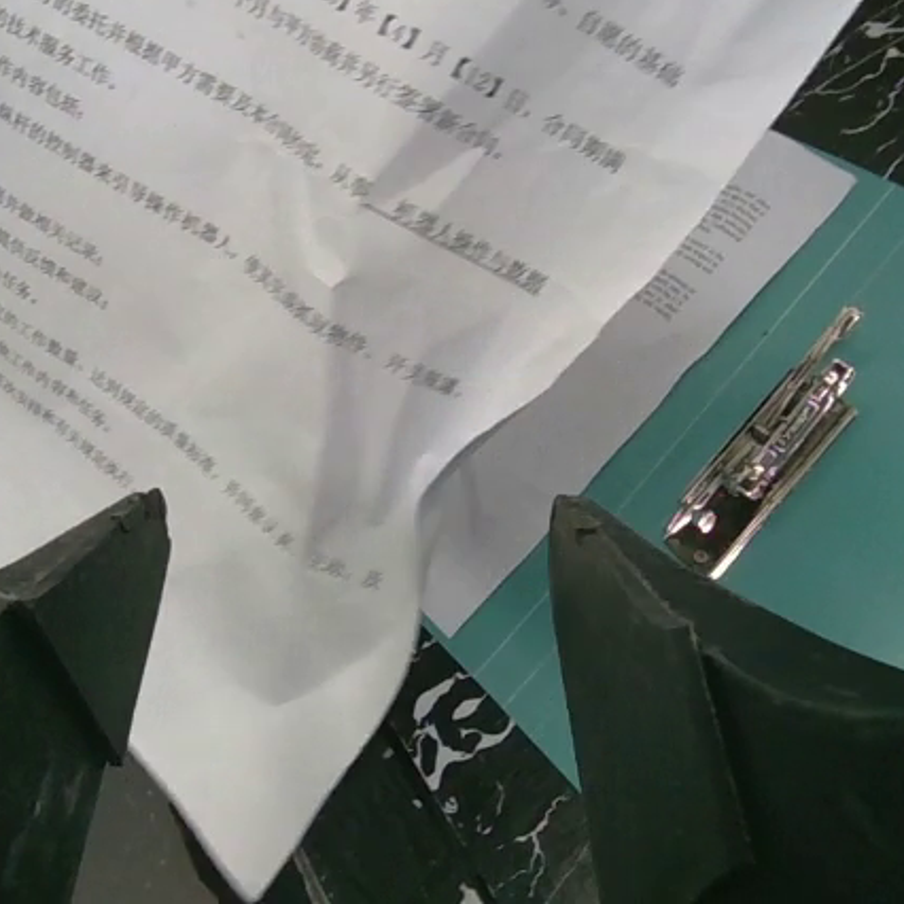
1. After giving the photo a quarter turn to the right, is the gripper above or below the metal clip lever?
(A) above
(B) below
A
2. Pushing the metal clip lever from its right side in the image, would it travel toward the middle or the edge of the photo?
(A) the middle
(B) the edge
A
